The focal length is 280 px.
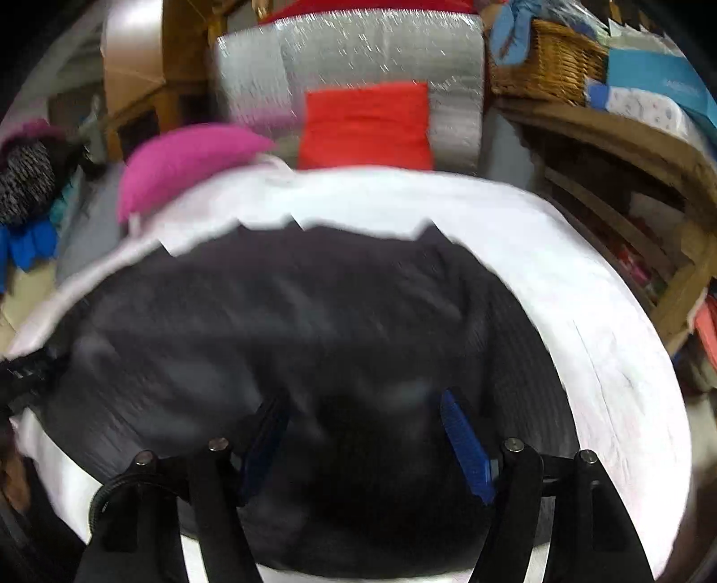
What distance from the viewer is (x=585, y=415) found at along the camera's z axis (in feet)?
0.516

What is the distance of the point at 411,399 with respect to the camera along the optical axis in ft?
0.448

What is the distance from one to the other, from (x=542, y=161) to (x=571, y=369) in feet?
3.068

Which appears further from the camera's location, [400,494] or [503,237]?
[503,237]

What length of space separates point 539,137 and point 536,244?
72.3 cm

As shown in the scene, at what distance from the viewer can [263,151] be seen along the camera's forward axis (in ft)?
1.730

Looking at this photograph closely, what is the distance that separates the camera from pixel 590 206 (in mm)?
535

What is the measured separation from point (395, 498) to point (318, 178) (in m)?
0.640

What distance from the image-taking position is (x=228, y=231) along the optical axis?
35.5 centimetres

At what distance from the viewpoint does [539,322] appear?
233 mm

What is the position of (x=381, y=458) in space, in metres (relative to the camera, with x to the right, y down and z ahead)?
(0.008, 0.068, 0.116)

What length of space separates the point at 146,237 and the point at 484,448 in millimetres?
732

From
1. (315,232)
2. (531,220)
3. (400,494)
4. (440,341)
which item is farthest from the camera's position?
(531,220)

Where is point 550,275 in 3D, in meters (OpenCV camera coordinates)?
(0.232, -0.046, 0.285)

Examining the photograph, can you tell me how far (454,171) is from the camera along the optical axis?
87.0 centimetres

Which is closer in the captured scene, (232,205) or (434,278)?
(434,278)

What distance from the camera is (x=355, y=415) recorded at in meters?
0.133
